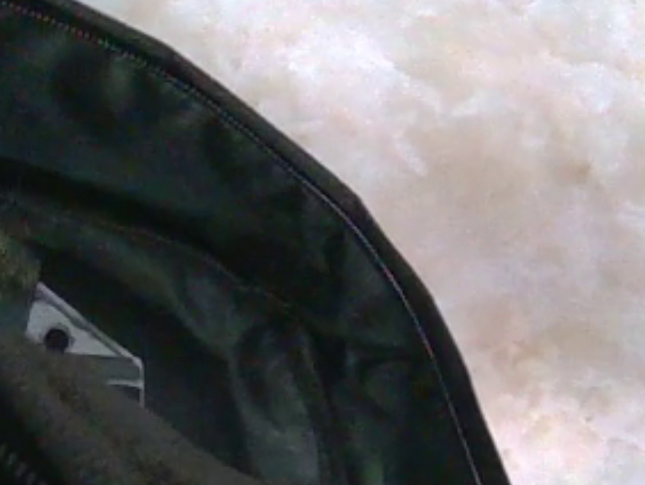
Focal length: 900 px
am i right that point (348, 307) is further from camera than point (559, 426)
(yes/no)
no

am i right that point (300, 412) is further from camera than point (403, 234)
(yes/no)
no

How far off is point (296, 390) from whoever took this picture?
28.6 centimetres, roughly.

